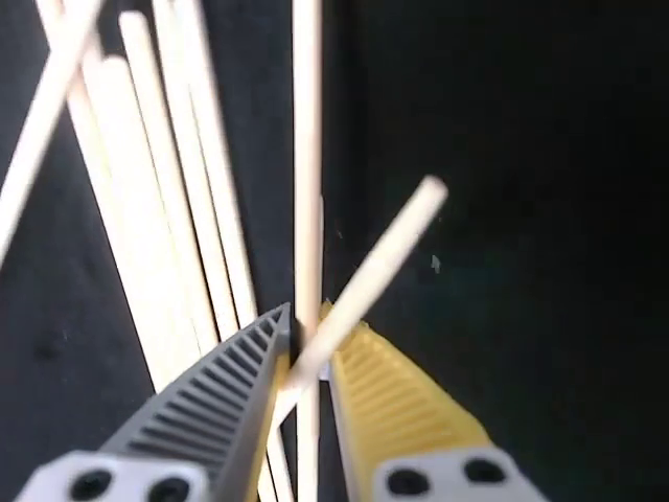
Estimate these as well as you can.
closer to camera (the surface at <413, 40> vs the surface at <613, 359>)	the surface at <413, 40>
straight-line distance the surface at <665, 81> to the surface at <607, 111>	0.6 inches
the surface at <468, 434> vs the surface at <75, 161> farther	the surface at <75, 161>
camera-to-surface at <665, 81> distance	4.5 inches
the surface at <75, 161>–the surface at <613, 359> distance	6.5 inches
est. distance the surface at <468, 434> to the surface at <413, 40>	3.4 inches
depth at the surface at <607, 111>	4.6 inches
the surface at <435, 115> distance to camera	4.7 inches
